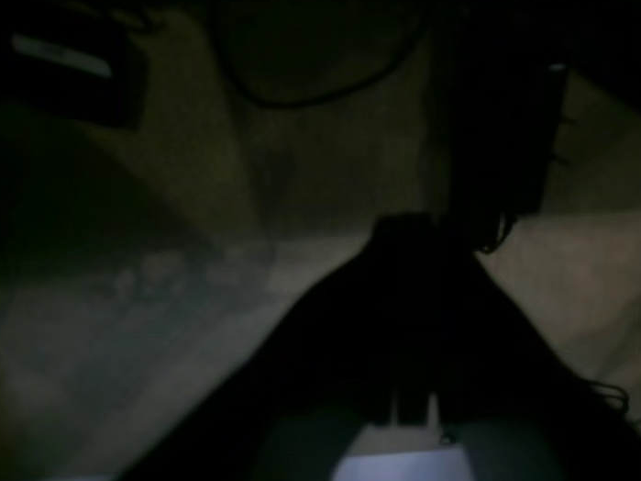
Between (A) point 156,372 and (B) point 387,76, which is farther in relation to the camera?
(A) point 156,372

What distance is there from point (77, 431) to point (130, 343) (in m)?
0.27

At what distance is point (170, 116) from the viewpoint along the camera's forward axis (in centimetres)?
54.2

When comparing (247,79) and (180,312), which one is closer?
(247,79)

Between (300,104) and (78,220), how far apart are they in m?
0.30

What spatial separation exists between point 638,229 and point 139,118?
645 mm

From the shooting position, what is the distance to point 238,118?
535mm

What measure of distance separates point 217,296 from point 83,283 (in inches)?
6.56

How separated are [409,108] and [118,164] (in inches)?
12.41

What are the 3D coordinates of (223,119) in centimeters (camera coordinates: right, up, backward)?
(-9.4, 12.0, -53.7)

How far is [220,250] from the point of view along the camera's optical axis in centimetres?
63.5

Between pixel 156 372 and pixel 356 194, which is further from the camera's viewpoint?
pixel 156 372

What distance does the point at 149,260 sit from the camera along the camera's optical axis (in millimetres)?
657

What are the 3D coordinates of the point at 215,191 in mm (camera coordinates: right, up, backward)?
(-112, 53, -587)

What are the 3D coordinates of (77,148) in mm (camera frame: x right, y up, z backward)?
(-247, 94, -577)

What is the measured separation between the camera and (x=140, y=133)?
557 mm

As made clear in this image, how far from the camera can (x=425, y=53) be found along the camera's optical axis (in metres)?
0.47

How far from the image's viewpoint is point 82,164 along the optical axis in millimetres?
587

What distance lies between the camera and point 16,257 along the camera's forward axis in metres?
0.68

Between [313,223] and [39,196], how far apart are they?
30.2cm

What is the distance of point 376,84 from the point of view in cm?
49.5
